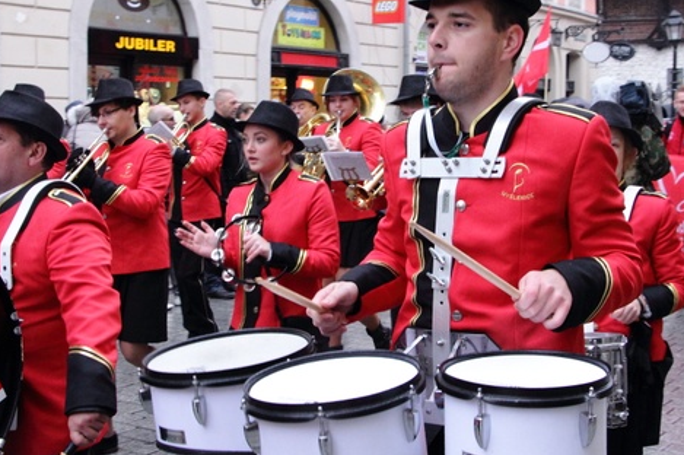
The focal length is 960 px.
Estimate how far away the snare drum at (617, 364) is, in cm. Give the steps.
Opposite edges: (607, 332), (608, 428)
True span ~ 34.9 cm
Apparent span = sqrt((608 - 607)**2 + (428 - 332)**2) = 96 px
Distance from the camera = focal length * true span / apparent span = 960 * 34.9 / 96 = 349.0 cm
